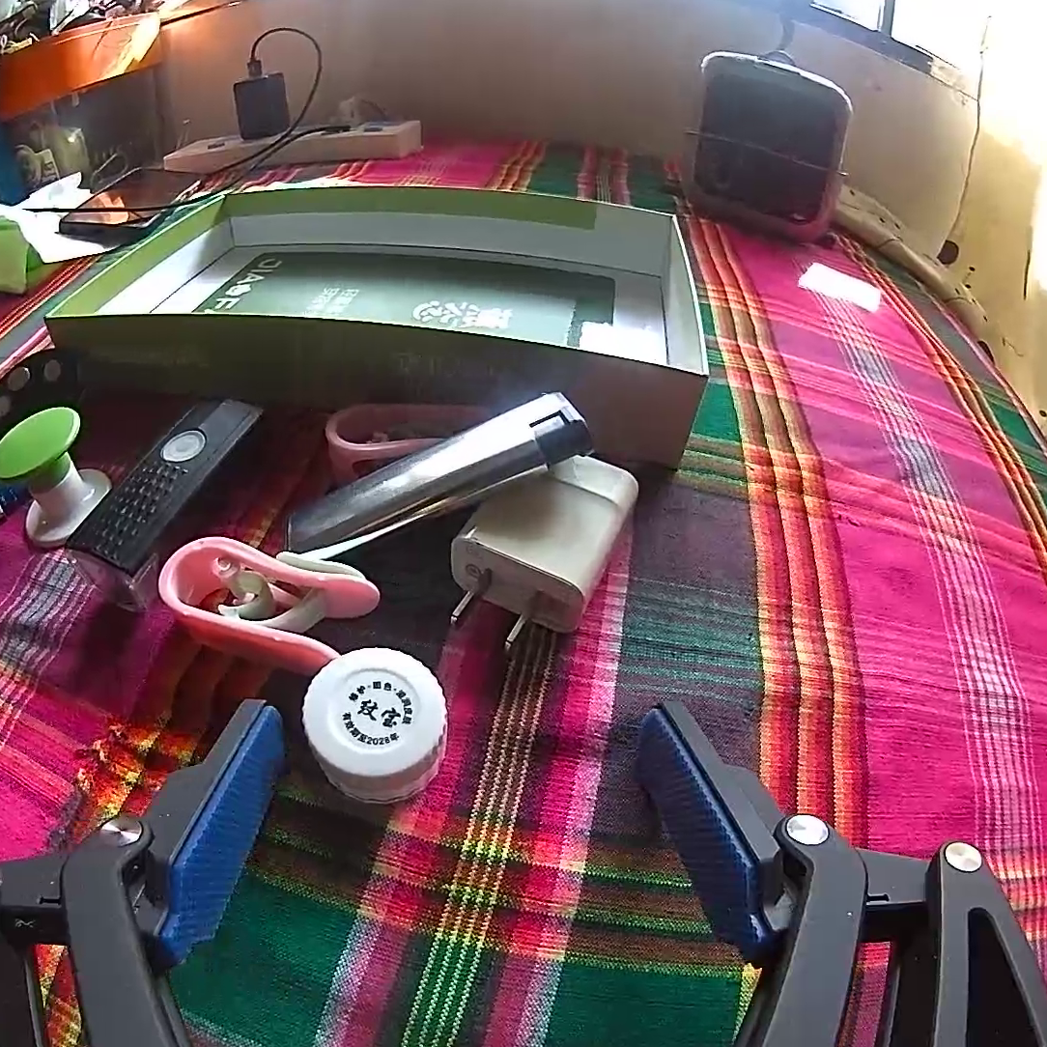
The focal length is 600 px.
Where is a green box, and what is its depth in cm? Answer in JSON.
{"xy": [302, 295], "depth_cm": 24.6}
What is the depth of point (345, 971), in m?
0.089
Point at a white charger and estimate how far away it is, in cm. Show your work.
Pixel: (533, 551)
Opposite edges: (473, 516), (601, 576)
Size in pixels = sqrt((601 - 473)**2 + (576 - 516)**2) = 141 px
Physical size ~ 3.2 cm
Depth = focal length * physical size / size in pixels = 600 * 3.2 / 141 = 13.6 cm
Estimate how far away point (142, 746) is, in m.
0.117
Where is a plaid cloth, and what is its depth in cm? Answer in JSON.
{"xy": [871, 578], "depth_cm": 14.7}
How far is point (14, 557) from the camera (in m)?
0.152
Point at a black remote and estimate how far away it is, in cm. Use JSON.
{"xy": [120, 534], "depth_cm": 12.9}
